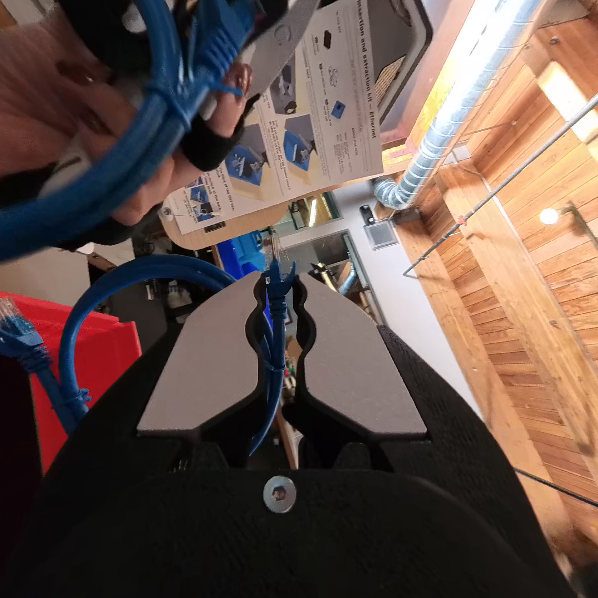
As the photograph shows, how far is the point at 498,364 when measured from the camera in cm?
369.9

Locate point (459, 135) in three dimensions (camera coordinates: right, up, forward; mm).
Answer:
(1233, 1271, 2289)

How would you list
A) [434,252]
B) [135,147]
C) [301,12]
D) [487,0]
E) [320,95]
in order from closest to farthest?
[135,147] → [301,12] → [320,95] → [487,0] → [434,252]

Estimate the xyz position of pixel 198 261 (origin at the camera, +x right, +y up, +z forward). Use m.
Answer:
(-0.047, 0.018, 0.131)

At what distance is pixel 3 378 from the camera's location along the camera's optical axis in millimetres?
211

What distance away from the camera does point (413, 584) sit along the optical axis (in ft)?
0.139

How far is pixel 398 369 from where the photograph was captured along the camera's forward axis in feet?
0.266

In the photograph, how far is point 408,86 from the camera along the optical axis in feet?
8.503

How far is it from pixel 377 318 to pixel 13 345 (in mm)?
4241

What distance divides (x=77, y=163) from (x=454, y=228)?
10.603 ft

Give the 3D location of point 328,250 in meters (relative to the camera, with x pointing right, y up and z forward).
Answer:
(0.456, 0.792, 4.684)

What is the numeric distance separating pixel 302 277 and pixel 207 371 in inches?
2.31

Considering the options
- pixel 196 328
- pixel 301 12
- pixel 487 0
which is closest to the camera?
pixel 196 328

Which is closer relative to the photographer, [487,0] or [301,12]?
[301,12]

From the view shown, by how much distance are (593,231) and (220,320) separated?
3.141 m

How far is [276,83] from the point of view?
0.497 meters

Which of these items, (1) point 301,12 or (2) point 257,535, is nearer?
(2) point 257,535

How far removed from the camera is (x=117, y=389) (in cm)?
7.1

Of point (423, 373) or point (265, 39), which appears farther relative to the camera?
point (265, 39)

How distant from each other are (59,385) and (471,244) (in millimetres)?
3357

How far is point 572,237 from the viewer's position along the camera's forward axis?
242.8cm

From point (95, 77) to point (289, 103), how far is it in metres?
0.492

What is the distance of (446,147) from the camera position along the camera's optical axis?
2381 mm
